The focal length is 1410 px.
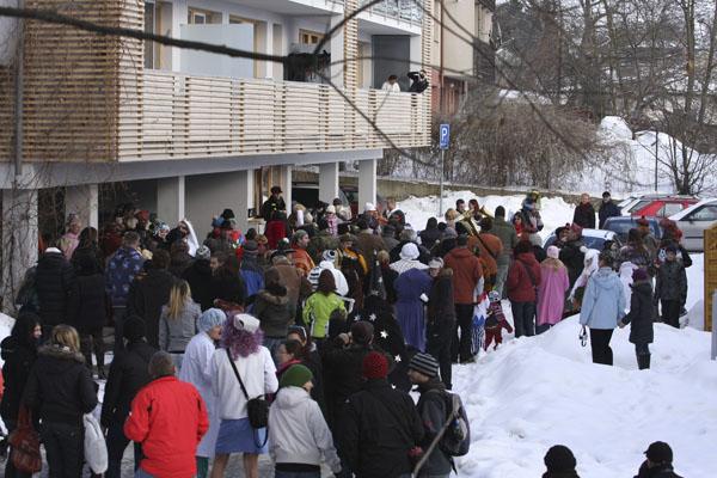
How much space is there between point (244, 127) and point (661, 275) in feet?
27.0

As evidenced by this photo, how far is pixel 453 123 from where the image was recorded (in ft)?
162

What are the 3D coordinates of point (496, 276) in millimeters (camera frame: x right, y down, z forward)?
(2068, 564, 21062)

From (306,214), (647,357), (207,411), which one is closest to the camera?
(207,411)

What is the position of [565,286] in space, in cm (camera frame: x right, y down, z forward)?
(285, 65, 1934)

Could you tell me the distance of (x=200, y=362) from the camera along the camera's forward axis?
10633mm

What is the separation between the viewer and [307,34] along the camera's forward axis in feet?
113

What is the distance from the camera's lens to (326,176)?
35.2m

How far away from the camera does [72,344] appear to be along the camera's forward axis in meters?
9.60

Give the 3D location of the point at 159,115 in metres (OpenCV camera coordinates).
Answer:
(-2.87, -1.78, 20.28)

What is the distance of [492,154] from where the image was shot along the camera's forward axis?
49156mm

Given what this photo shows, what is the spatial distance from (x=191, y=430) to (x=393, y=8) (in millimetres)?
28415

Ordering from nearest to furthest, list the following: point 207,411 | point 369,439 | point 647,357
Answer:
point 369,439 → point 207,411 → point 647,357

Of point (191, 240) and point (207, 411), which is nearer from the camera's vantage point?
point (207, 411)

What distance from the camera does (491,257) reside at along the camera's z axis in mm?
19422

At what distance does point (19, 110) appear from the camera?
725 inches

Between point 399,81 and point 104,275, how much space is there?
2807 centimetres

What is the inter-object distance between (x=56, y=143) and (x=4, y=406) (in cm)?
841

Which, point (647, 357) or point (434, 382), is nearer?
point (434, 382)

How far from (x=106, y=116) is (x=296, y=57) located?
14.9 meters

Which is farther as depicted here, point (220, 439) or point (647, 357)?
point (647, 357)

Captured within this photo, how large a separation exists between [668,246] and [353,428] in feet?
38.9

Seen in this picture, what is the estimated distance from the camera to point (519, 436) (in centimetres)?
1310
